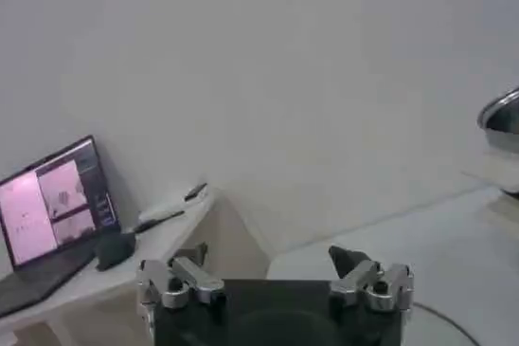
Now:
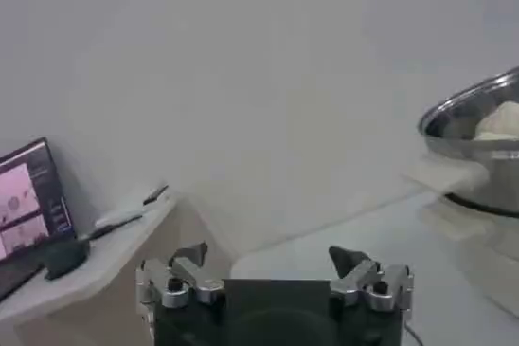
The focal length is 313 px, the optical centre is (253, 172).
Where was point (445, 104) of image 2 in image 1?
[507, 97]
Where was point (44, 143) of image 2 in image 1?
[91, 141]
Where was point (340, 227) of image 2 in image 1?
[382, 227]
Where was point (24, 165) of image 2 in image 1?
[73, 161]
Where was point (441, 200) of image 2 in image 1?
[508, 199]
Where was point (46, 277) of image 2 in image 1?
[98, 267]
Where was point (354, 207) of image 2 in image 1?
[397, 206]
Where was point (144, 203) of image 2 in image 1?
[185, 199]
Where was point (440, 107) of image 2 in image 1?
[502, 100]
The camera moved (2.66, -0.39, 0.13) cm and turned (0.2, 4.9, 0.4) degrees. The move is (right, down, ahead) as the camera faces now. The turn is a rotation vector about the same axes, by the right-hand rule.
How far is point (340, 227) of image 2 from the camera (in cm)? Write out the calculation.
Same point in image 1: (382, 227)
Lens distortion: small
With the camera's turn undone = (382, 227) rotated by (-0.2, -4.9, -0.4) degrees = (352, 226)
Parallax in x = 352 − 340 = 12 px
Pixels from centre = 352 − 253 = 99 px
Depth = (focal length × move right − pixels from centre × move ahead) / parallax = (313 × 2.66 − 99 × 0.13) / 12 = (832.58 − 12.87) / 12 = 819.71 / 12 = 68.3 cm
